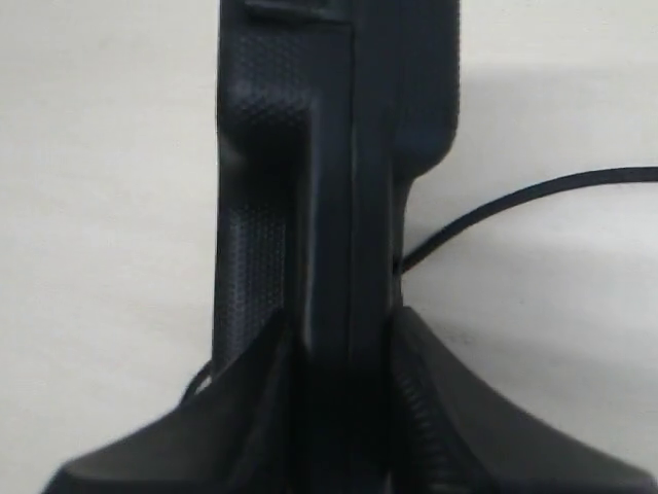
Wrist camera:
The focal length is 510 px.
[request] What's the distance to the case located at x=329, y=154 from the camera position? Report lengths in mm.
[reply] 105 millimeters or so.
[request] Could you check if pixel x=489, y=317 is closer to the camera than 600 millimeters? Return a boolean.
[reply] true
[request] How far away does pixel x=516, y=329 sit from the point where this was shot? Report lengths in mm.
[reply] The camera is 265 millimeters from pixel x=516, y=329.
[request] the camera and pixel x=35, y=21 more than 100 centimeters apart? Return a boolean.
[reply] false
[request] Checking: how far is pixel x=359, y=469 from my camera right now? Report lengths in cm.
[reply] That's 10.2 centimeters.
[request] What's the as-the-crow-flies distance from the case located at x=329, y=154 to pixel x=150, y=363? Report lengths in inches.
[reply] Best guess: 12.2 inches.
